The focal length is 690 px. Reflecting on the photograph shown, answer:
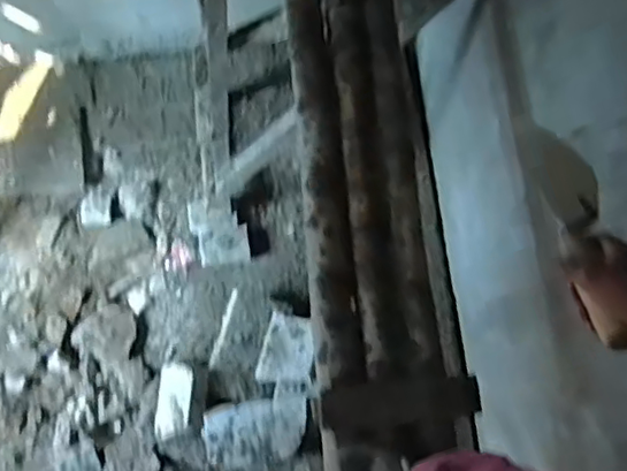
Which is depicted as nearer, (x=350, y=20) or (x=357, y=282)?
(x=357, y=282)

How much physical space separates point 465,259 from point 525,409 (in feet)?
2.243

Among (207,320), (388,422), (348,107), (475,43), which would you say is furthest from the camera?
(207,320)

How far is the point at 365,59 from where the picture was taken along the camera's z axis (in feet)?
5.527

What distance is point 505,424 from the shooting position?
2183 mm

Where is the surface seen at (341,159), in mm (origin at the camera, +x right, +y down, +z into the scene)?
(62, -171, 1553)

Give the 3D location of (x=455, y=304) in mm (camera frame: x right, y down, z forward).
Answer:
(589, 287, 2865)

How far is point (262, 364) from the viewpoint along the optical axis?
2.708 meters

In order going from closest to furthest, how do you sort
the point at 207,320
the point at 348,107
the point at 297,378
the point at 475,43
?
the point at 348,107
the point at 475,43
the point at 297,378
the point at 207,320

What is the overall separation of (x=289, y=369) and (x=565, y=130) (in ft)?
5.061

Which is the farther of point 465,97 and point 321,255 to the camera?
point 465,97

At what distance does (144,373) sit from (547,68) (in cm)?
201.9

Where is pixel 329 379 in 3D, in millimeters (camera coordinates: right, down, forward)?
(33, 291, 1399)

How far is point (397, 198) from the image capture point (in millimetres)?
1506

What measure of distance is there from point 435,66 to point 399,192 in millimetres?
1523

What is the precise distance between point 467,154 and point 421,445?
1.313 m

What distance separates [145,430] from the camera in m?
2.776

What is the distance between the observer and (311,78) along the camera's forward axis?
163.3cm

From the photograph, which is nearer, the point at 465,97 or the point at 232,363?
the point at 465,97

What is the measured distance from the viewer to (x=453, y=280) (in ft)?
9.410

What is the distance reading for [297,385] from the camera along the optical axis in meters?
2.677

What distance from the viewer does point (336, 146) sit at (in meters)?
1.575

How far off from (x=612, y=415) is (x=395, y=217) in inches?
23.79
